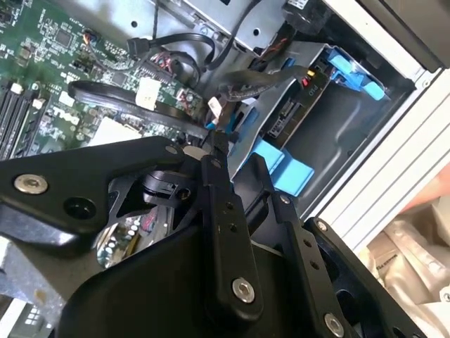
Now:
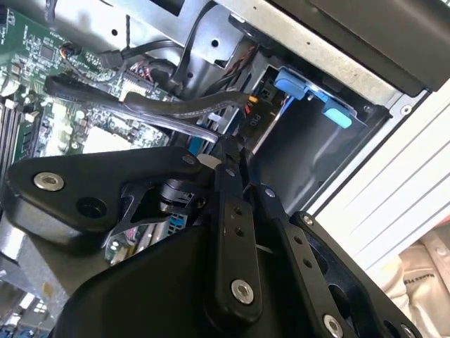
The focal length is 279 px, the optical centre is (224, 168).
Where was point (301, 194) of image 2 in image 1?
[329, 165]
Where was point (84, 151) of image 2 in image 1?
[87, 143]
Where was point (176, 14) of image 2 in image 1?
[226, 3]
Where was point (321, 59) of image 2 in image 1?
[374, 38]
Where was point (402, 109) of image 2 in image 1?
[424, 82]
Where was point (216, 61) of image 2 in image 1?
[255, 49]
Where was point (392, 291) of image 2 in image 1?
hidden
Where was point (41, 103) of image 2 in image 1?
[49, 91]
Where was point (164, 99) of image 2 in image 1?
[180, 91]
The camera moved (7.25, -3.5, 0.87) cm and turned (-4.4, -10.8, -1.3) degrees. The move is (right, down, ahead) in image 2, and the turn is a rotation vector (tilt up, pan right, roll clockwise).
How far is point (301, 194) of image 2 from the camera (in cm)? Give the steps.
Same point in image 1: (329, 165)
Lens distortion: small
Without the rotation = (329, 165) rotated by (4.4, 10.8, 1.3) degrees = (395, 145)
Disparity in x = 395 - 301 = 94 px
Pixels from centre = 395 - 224 = 171 px
Depth = (focal length * move right - pixels from centre * move ahead) / disparity = (279 * 7.25 - 171 * 0.87) / 94 = (2022.75 - 148.77) / 94 = 1873.98 / 94 = 19.9 cm
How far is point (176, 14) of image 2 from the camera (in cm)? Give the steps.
Same point in image 1: (226, 3)
Lens distortion: small
Without the rotation = (226, 3) rotated by (4.4, 10.8, 1.3) degrees = (285, -31)
Disparity in x = 285 - 176 = 109 px
Pixels from centre = 285 - 224 = 61 px
Depth = (focal length * move right - pixels from centre * move ahead) / disparity = (279 * 7.25 - 61 * 0.87) / 109 = (2022.75 - 53.07) / 109 = 1969.68 / 109 = 18.1 cm
